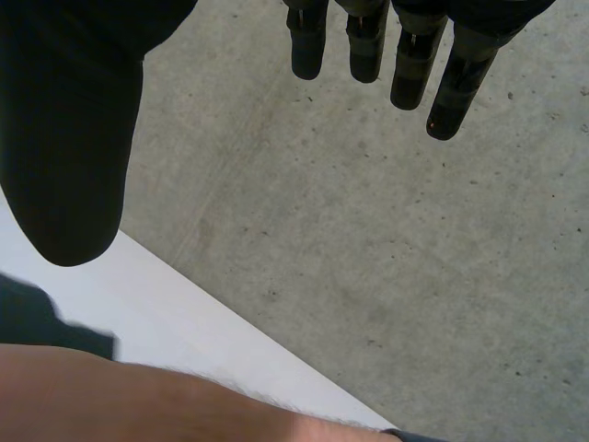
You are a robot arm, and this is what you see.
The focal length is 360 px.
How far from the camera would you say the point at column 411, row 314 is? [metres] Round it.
Depth: 0.65m.
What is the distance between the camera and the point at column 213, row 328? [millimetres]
Approximately 630mm.
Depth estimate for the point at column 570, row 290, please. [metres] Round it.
Roughly 0.59m from the viewpoint.
